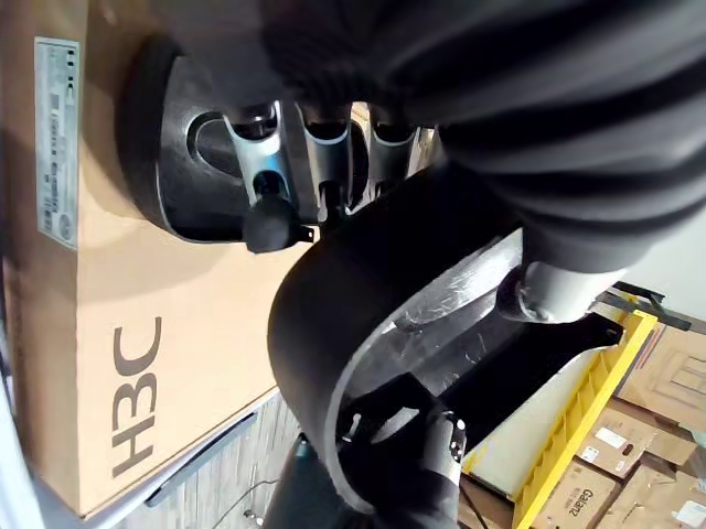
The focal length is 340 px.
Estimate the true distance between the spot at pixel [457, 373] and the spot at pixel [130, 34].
~29.6cm
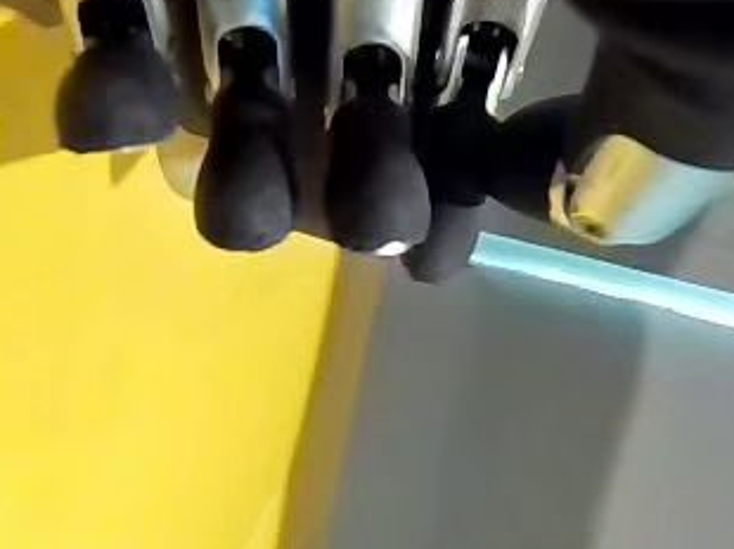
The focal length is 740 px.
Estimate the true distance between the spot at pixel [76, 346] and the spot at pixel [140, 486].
~7.7cm
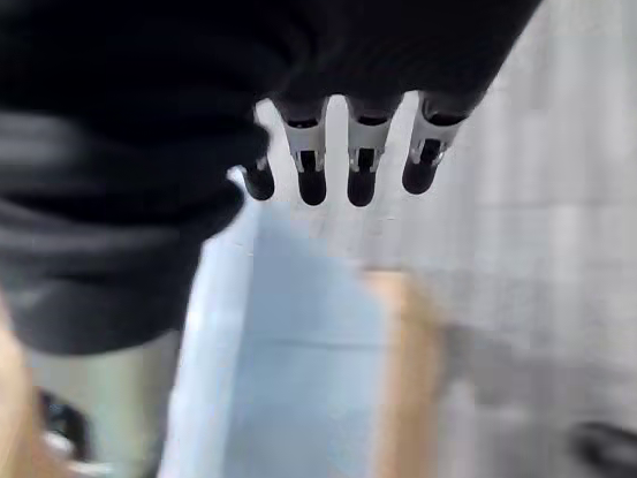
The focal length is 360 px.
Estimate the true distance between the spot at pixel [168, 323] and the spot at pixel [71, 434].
~3.8cm
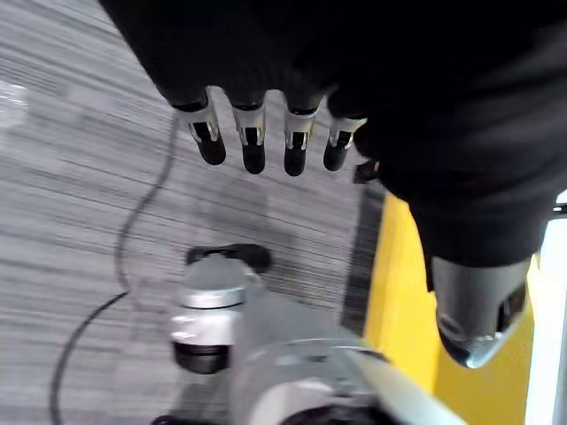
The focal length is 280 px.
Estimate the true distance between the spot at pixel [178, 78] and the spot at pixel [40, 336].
~61.8cm
